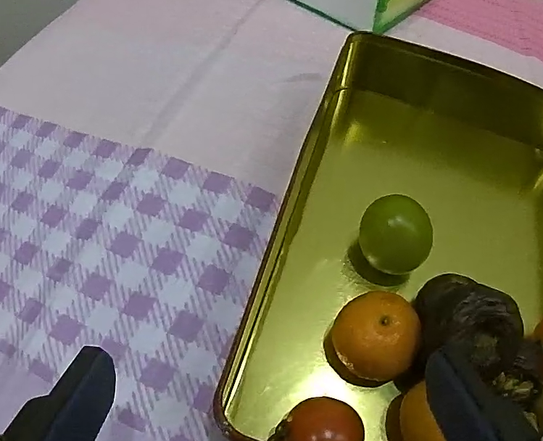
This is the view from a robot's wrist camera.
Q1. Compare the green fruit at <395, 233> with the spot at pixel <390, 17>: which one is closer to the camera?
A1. The green fruit at <395, 233>

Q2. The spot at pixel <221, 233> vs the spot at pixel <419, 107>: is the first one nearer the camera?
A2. Yes

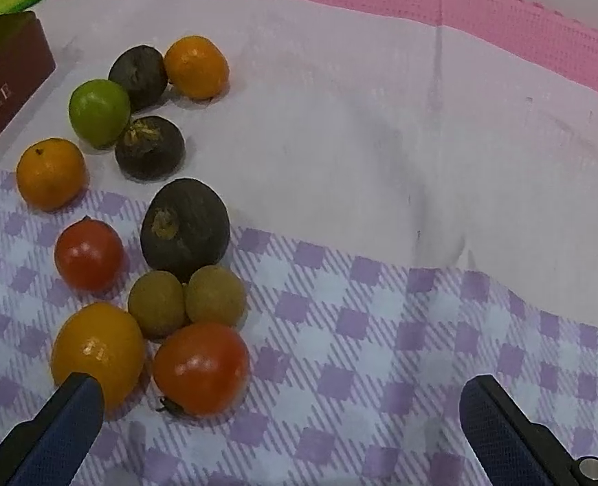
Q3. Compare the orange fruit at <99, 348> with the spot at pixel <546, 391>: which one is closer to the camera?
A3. The orange fruit at <99, 348>

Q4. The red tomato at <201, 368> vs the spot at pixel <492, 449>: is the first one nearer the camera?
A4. No

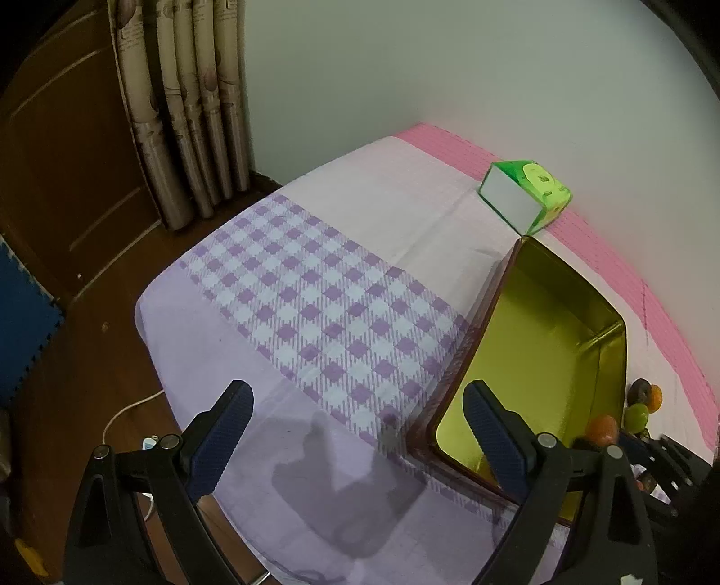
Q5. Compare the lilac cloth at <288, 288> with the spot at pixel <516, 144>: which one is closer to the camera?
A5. The lilac cloth at <288, 288>

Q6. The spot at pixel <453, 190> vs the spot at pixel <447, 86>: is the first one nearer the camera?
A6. Yes

